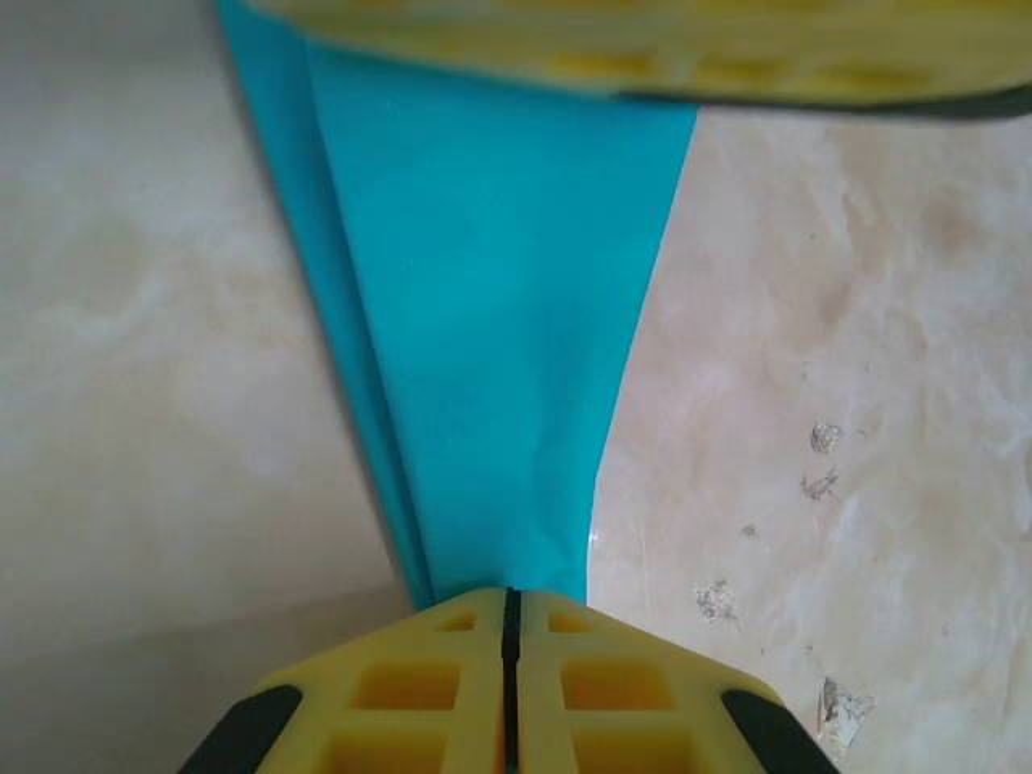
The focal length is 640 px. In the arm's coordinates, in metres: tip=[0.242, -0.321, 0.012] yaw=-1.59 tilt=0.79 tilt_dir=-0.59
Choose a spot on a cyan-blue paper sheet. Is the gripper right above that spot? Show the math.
Cyan-blue paper sheet: at (499, 292)
Going straight down, the gripper lands at: (500, 620)
Offset right in the picture ≈ -0.004 m
Offset up in the picture ≈ 0.050 m
Picture right, in the arm's axes = (cos(yaw), sin(yaw)) = (cos(-1.59), sin(-1.59)) = (-0.019, -1.000)
Picture up, in the arm's axes = (-sin(yaw), cos(yaw)) = (1.000, -0.019)
Move = offset right × picture right + offset up × picture up = -0.004 × (-0.019, -1.000) + 0.050 × (1.000, -0.019) = (0.050, 0.003) m
Goal = tip + move = (0.242, -0.321) + (0.050, 0.003) = (0.292, -0.318) m
Length of the move = √(0.050² + 0.003²) = 0.050 m
Lined up (within 0.02 m)? 0.050 ≥ 0.02, so no
